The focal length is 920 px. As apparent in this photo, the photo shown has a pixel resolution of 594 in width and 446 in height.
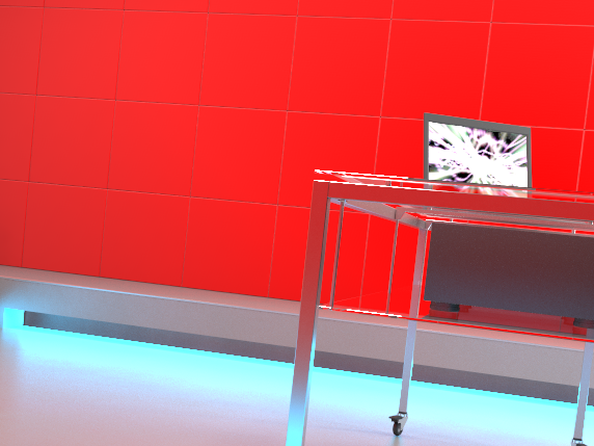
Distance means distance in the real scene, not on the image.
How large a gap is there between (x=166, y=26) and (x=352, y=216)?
1.48 m

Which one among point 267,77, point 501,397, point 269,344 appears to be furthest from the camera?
point 267,77

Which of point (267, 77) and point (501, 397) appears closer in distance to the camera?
point (501, 397)

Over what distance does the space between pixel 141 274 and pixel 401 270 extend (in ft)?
4.75

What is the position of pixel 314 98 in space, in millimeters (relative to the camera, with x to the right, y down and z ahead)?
(88, -653, 4925)

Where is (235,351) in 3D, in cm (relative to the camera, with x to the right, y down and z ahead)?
(-29, 61, 435)

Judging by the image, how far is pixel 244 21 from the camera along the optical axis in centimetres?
503

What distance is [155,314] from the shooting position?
424cm

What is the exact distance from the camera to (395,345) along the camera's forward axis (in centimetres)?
397

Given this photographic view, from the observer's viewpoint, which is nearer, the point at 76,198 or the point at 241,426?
the point at 241,426

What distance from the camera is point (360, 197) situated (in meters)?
1.40

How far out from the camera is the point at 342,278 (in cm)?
485

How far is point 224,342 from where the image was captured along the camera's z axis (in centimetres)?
436

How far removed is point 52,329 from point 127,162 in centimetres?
109

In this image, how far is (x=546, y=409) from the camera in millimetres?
3746

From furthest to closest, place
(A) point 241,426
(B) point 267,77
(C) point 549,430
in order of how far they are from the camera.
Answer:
(B) point 267,77 > (C) point 549,430 > (A) point 241,426

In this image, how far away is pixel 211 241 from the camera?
503cm

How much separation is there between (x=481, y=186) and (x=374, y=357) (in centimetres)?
271

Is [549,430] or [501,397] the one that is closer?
[549,430]

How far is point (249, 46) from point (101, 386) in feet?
7.99

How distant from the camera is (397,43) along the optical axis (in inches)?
190

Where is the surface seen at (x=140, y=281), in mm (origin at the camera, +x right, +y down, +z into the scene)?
(-876, 326, 5118)

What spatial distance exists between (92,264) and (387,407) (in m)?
2.39
